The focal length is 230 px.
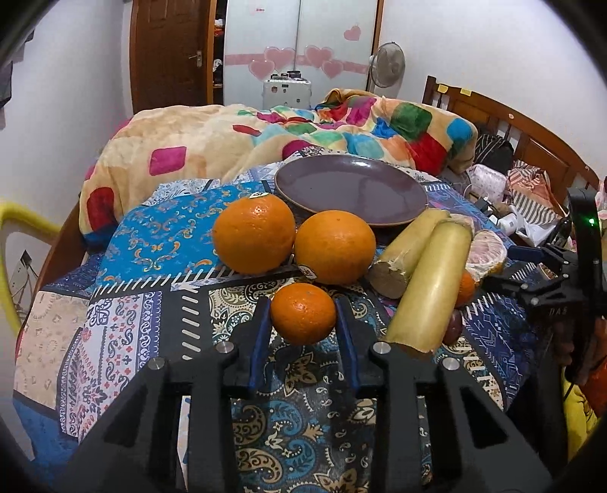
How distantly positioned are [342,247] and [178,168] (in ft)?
1.430

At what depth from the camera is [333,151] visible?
0.484 meters

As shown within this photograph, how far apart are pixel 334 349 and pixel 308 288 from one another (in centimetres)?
5.6

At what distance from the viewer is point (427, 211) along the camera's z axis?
201 millimetres

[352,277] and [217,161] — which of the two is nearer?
[352,277]

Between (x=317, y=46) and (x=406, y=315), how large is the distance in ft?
7.375

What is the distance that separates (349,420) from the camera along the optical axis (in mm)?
100

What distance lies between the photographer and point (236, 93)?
160.9cm

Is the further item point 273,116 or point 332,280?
point 273,116

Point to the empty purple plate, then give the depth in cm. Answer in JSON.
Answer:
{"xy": [351, 187], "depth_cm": 29.8}

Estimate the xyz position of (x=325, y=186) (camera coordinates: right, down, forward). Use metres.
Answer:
(0.028, -0.074, 0.294)

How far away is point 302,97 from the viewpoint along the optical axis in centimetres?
148.0

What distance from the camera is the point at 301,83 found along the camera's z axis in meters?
1.407

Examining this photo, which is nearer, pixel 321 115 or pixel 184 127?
pixel 184 127

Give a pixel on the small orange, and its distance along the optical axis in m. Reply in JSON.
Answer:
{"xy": [303, 313], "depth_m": 0.100}

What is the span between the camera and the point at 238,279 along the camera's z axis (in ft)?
0.586

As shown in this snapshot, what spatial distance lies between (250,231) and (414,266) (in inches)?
4.73

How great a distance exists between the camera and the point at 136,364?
0.362 ft

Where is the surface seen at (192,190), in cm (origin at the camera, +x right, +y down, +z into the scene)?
(-19.7, -9.6, 37.2)
